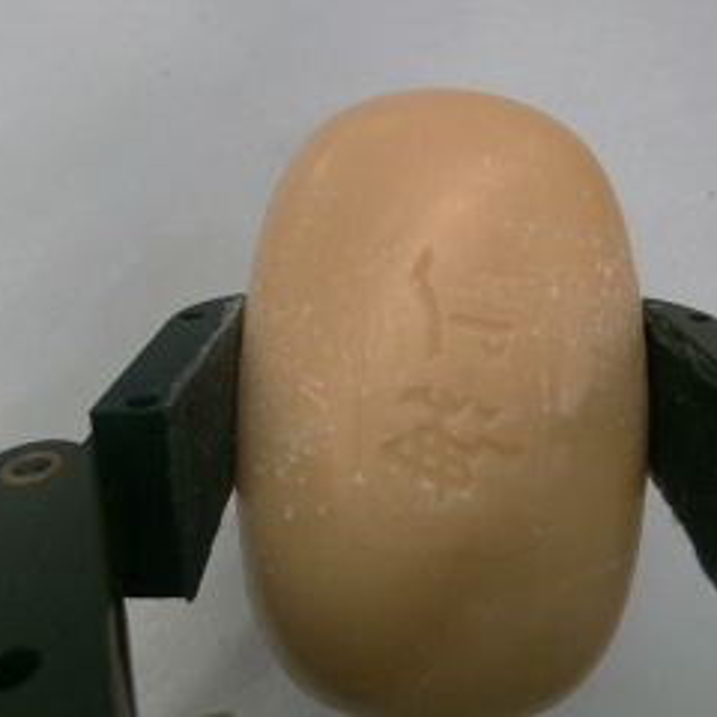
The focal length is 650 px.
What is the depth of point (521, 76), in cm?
17.4
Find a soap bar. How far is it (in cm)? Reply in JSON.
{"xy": [443, 392], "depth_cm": 8.2}
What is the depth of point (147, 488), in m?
0.074
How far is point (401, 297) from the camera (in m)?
0.084
